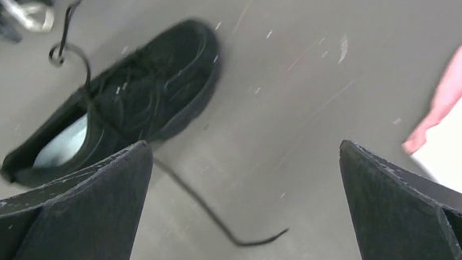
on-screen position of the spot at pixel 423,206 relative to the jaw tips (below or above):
Below.
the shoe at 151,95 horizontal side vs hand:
Left.
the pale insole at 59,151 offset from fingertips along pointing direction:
0.11 m.
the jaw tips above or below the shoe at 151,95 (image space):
Below.
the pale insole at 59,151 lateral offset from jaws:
Left by 0.22 m.
